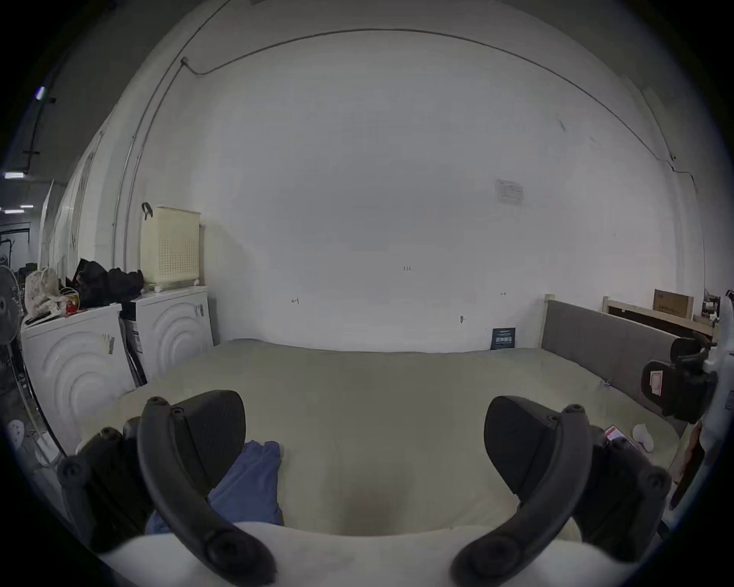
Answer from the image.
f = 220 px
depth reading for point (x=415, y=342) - 122.5 centimetres.
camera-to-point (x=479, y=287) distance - 116.9 centimetres.
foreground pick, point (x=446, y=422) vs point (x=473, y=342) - Point (x=446, y=422).
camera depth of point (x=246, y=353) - 102.6 centimetres.
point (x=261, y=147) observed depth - 111.5 centimetres.
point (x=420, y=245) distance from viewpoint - 115.9 centimetres.
